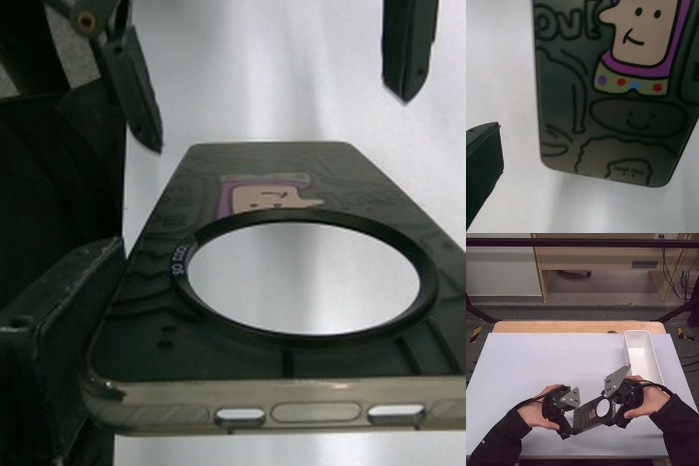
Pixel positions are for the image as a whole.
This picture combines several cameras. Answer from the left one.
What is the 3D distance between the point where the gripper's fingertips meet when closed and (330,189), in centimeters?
4.6

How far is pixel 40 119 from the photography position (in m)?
0.382

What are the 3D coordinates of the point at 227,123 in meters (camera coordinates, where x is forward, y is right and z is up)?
(0.260, -0.003, 0.067)

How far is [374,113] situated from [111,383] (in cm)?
23.8

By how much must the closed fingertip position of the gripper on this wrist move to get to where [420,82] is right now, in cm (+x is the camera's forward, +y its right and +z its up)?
(4.2, 5.4, 6.3)

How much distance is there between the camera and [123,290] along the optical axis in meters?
0.086

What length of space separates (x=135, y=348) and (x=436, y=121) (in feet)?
0.803

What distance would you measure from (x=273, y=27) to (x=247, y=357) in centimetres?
26.2

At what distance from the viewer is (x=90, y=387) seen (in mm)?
65

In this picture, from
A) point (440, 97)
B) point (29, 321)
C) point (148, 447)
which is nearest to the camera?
point (29, 321)

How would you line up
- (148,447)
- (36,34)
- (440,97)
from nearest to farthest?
(148,447)
(440,97)
(36,34)

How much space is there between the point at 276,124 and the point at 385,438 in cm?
18.3

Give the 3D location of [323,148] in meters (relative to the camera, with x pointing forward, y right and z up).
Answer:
(0.197, 0.043, 0.040)

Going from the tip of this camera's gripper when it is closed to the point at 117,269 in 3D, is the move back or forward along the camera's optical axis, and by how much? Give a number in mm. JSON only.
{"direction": "back", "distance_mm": 23}

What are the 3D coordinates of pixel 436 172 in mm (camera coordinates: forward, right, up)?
(242, 120, 36)

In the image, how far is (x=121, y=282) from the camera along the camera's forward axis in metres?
0.089

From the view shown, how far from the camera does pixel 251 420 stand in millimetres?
65

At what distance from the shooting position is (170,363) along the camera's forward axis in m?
0.068

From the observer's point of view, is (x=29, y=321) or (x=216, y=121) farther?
(x=216, y=121)

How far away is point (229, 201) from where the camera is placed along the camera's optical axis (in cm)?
13.4

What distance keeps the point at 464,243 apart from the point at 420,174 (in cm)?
4.8

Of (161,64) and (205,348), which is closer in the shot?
(205,348)

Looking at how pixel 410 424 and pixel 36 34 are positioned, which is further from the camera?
pixel 36 34

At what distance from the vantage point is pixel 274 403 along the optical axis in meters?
0.064

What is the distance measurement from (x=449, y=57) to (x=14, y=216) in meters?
0.294

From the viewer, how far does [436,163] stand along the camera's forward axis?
0.243 m

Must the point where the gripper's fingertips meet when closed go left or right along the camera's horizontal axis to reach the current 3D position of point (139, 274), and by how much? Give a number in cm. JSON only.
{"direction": "left", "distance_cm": 3.6}
